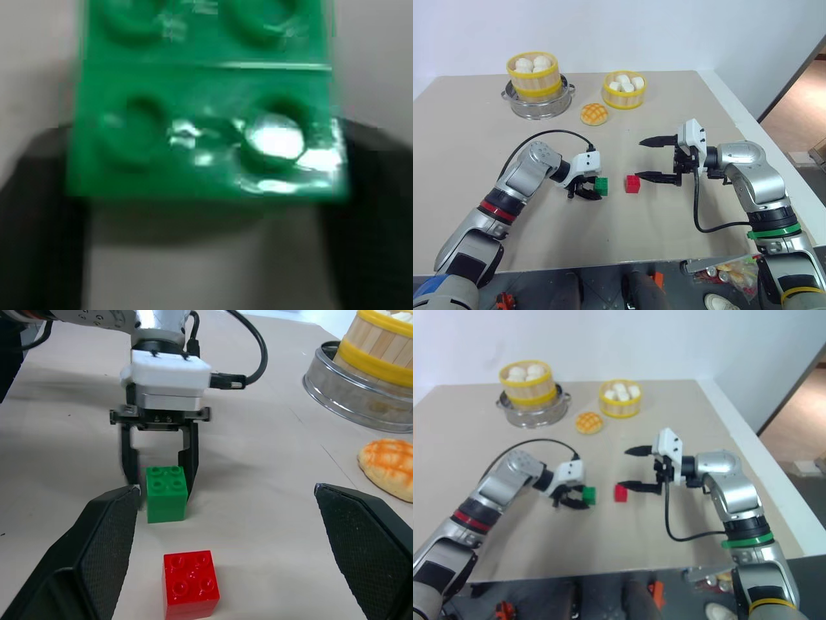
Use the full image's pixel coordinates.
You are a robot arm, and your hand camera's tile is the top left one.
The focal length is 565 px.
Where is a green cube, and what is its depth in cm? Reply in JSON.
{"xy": [205, 79], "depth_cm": 7.6}
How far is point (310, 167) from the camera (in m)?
0.07
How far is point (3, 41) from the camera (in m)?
0.10
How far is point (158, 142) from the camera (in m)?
0.07
